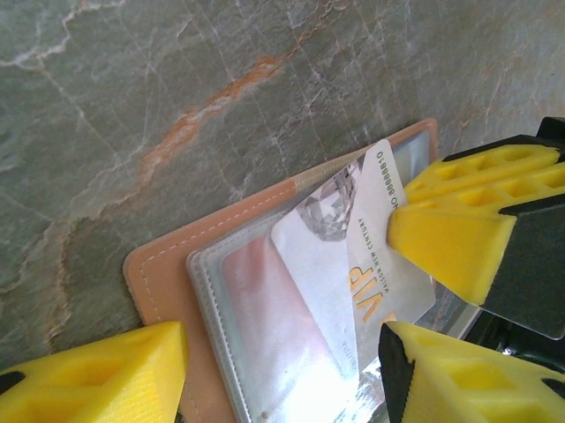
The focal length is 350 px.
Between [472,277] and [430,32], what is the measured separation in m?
0.120

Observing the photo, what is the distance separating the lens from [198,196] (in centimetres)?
9.4

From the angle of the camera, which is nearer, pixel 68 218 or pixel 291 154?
pixel 68 218

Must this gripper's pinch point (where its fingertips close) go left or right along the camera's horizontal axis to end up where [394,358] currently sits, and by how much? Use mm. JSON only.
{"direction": "right", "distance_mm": 27}

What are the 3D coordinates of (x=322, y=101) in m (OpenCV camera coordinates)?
(0.016, -0.039, 0.121)

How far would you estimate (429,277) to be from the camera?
163mm

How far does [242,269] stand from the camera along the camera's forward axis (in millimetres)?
100

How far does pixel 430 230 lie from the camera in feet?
0.394

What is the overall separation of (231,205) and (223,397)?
0.061 metres

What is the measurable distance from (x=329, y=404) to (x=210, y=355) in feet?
0.197

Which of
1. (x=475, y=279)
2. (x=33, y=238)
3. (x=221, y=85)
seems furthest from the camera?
(x=475, y=279)

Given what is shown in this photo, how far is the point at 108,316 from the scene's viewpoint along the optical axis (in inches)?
3.24

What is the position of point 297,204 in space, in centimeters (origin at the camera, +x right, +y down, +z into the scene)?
(0.6, -0.3, 11.6)

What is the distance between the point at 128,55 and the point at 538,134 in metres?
0.175

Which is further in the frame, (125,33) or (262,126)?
(262,126)

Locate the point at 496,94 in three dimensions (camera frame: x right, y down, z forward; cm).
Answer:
(15.7, -8.5, 24.7)

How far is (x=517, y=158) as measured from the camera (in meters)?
0.136

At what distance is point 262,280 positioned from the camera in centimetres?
10.4

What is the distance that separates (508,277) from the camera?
0.365ft

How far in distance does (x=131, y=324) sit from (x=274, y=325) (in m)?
0.043

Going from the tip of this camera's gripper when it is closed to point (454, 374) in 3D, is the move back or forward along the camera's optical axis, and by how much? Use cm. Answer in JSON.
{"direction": "back", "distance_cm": 2.4}

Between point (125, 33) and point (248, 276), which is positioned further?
point (248, 276)

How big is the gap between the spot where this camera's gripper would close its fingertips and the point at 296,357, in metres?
0.028

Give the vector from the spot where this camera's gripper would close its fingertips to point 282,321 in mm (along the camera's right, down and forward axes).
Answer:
(0, 0, 17)

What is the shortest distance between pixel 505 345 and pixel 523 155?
0.957 ft

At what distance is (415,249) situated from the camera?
126mm

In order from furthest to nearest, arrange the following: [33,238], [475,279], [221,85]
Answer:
1. [475,279]
2. [221,85]
3. [33,238]
